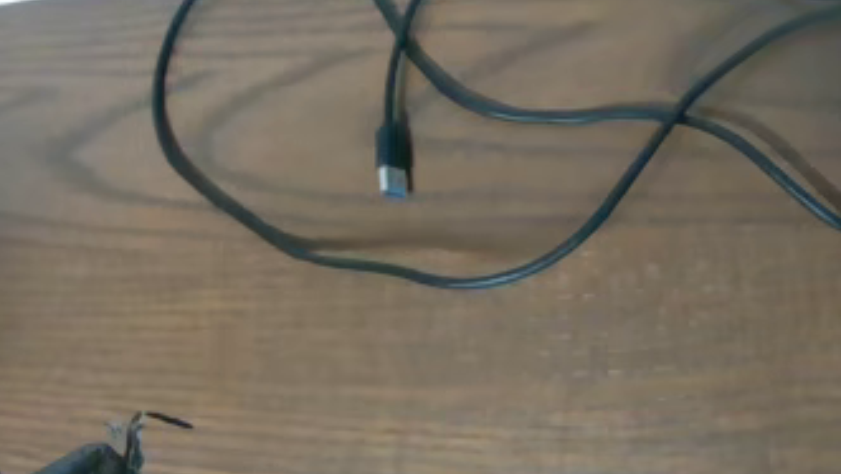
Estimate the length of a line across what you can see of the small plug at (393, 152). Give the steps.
Real size ≈ 3.2 cm
Edge pixels: (393, 125), (393, 196)
Size in pixels = 196 - 125 = 71 px
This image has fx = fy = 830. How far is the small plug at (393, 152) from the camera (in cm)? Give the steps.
Distance from the camera = focal length × real size / size in pixels = 830 × 3.2 / 71 = 37.4 cm
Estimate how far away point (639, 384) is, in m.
0.314
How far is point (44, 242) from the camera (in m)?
0.428
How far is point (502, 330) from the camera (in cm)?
33.7
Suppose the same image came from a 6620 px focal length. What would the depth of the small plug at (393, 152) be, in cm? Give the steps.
Distance from the camera = focal length × real size / size in pixels = 6620 × 3.2 / 71 = 298.4 cm
